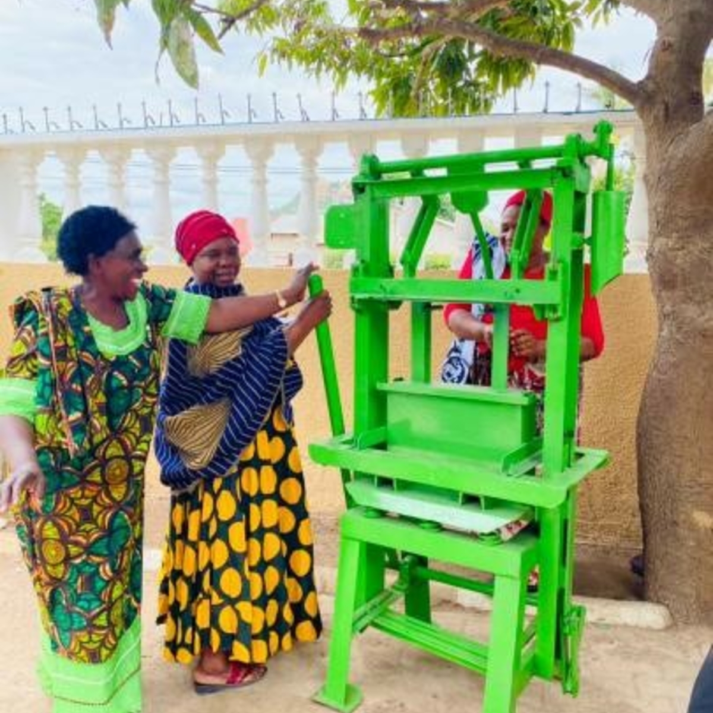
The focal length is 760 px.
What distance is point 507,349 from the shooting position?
2.04 m

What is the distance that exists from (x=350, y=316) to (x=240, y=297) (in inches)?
56.9

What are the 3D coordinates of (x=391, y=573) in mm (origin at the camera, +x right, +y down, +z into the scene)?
(140, 871, 3039)

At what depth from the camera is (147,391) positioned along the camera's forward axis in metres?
1.99

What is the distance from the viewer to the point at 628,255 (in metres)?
3.22

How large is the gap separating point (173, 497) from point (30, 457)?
0.71m

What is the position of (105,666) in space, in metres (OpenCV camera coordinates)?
(-0.68, 0.84, 2.05)

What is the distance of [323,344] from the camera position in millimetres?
2211

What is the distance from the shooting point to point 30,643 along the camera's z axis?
102 inches

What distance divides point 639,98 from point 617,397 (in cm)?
123

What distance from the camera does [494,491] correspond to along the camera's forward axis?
6.00 ft

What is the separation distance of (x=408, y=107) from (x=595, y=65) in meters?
1.61

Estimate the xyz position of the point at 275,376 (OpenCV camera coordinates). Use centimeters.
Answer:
(-23, 6, 219)

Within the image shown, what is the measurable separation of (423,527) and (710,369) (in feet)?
3.90

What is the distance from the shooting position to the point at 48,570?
6.51 ft

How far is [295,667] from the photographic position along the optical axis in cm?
243

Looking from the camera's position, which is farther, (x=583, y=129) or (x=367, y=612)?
(x=583, y=129)

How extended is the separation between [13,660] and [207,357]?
1.24 m

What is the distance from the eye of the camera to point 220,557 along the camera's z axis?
2258mm

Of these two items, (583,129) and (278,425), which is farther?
(583,129)

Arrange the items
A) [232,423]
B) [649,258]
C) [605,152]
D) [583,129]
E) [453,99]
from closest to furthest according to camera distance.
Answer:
[605,152] → [232,423] → [649,258] → [583,129] → [453,99]

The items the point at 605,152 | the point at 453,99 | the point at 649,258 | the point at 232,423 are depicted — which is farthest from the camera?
the point at 453,99
